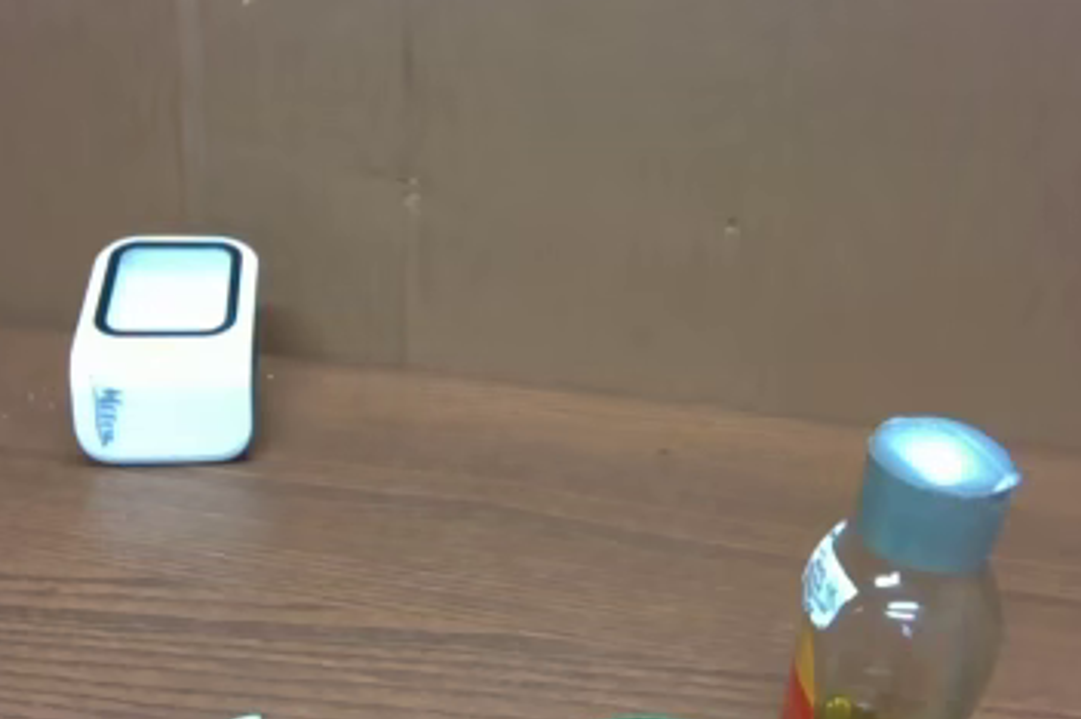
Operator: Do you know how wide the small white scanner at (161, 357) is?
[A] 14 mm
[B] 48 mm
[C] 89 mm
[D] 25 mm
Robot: C
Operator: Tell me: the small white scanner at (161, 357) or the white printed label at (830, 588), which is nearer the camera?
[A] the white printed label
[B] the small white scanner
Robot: A
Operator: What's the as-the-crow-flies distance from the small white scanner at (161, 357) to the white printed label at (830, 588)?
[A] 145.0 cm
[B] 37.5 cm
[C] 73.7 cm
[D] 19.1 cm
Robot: B
